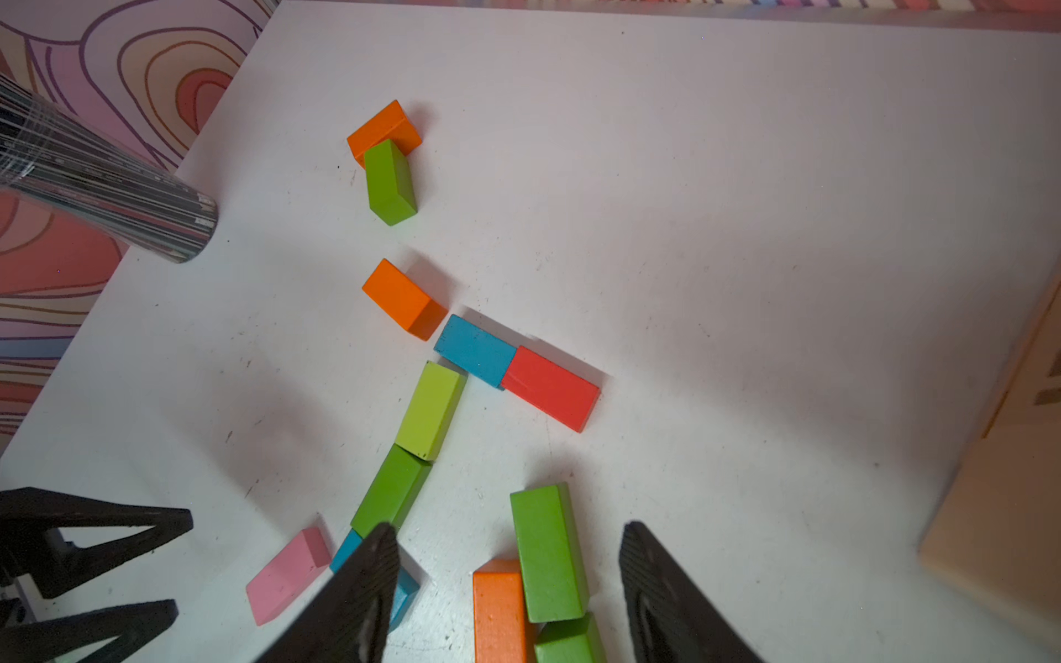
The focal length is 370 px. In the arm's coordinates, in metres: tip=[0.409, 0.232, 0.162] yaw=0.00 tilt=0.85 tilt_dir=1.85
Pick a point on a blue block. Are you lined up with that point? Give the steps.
Blue block: pixel (473, 348)
Going straight down, the gripper lands at: (586, 503)
Offset right in the image ≈ -0.073 m
Offset up in the image ≈ 0.094 m
Image right, in the arm's axes = (cos(yaw), sin(yaw)) = (cos(0.00), sin(0.00)) = (1.000, 0.000)
Image up, in the arm's axes = (-sin(yaw), cos(yaw)) = (0.000, 1.000)
Move = offset right · image right + offset up · image up = -0.073 · (1.000, 0.000) + 0.094 · (0.000, 1.000) = (-0.073, 0.094) m
New position = tip + move = (0.409, 0.232) + (-0.073, 0.094) = (0.336, 0.326) m
Distance to move = √((-0.073)² + 0.094²) = 0.119 m
Lined up (within 0.02 m)? 0.119 ≥ 0.02, so no
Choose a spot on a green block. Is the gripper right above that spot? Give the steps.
Green block: pixel (547, 537)
Going straight down, the gripper lands at: (586, 503)
Offset right in the image ≈ -0.019 m
Offset up in the image ≈ -0.015 m
Image right, in the arm's axes = (cos(yaw), sin(yaw)) = (cos(0.00), sin(0.00)) = (1.000, 0.000)
Image up, in the arm's axes = (-sin(yaw), cos(yaw)) = (0.000, 1.000)
Move = offset right · image right + offset up · image up = -0.019 · (1.000, 0.000) + (-0.015) · (0.000, 1.000) = (-0.019, -0.015) m
New position = tip + move = (0.409, 0.232) + (-0.019, -0.015) = (0.390, 0.217) m
Distance to move = √((-0.019)² + (-0.015)²) = 0.024 m
Lined up (within 0.02 m)? 0.024 ≥ 0.02, so no
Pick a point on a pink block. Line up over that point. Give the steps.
Pink block: pixel (282, 581)
Going straight down, the gripper lands at: (586, 503)
Offset right in the image ≈ -0.215 m
Offset up in the image ≈ -0.053 m
Image right, in the arm's axes = (cos(yaw), sin(yaw)) = (cos(0.00), sin(0.00)) = (1.000, 0.000)
Image up, in the arm's axes = (-sin(yaw), cos(yaw)) = (0.000, 1.000)
Move = offset right · image right + offset up · image up = -0.215 · (1.000, 0.000) + (-0.053) · (0.000, 1.000) = (-0.215, -0.053) m
New position = tip + move = (0.409, 0.232) + (-0.215, -0.053) = (0.194, 0.179) m
Distance to move = √((-0.215)² + (-0.053)²) = 0.221 m
Lined up to begin with (within 0.02 m)? 0.221 ≥ 0.02, so no
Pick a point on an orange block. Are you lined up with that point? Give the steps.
Orange block: pixel (388, 286)
Going straight down, the gripper lands at: (586, 503)
Offset right in the image ≈ -0.139 m
Offset up in the image ≈ 0.142 m
Image right, in the arm's axes = (cos(yaw), sin(yaw)) = (cos(0.00), sin(0.00)) = (1.000, 0.000)
Image up, in the arm's axes = (-sin(yaw), cos(yaw)) = (0.000, 1.000)
Move = offset right · image right + offset up · image up = -0.139 · (1.000, 0.000) + 0.142 · (0.000, 1.000) = (-0.139, 0.142) m
New position = tip + move = (0.409, 0.232) + (-0.139, 0.142) = (0.270, 0.374) m
Distance to move = √((-0.139)² + 0.142²) = 0.199 m
Lined up (within 0.02 m)? 0.199 ≥ 0.02, so no
